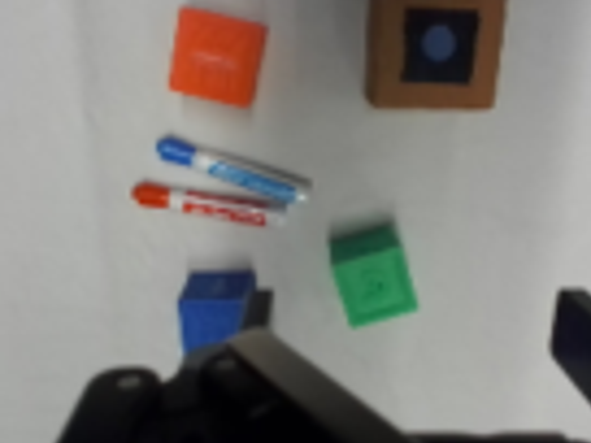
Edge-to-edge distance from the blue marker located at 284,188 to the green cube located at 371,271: 4 cm
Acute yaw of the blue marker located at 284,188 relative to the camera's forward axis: 73°
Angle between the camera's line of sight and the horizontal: 73°
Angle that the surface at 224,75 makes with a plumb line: 89°
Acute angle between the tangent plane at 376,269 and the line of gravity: 86°
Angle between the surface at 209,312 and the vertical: 84°
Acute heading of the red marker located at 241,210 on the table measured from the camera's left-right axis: 9°
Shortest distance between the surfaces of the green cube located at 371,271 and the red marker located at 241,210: 4 cm
